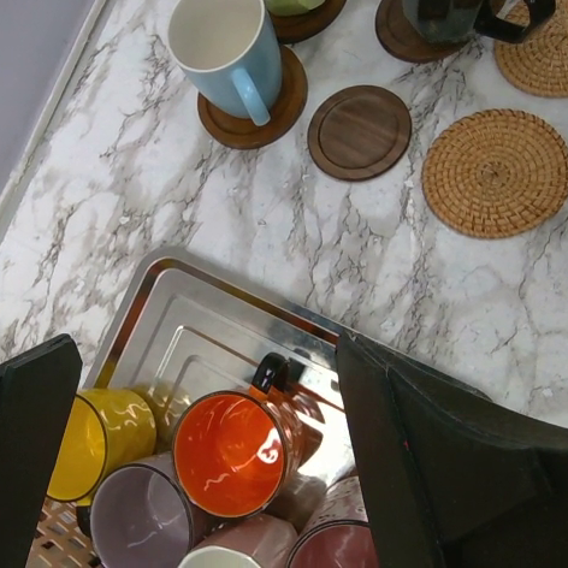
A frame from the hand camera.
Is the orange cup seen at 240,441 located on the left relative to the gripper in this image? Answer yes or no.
No.
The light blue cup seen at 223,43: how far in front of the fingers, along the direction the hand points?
Close to 0.356 metres.
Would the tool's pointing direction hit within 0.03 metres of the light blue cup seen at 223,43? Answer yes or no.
No.
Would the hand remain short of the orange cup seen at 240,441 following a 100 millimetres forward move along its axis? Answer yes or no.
No.
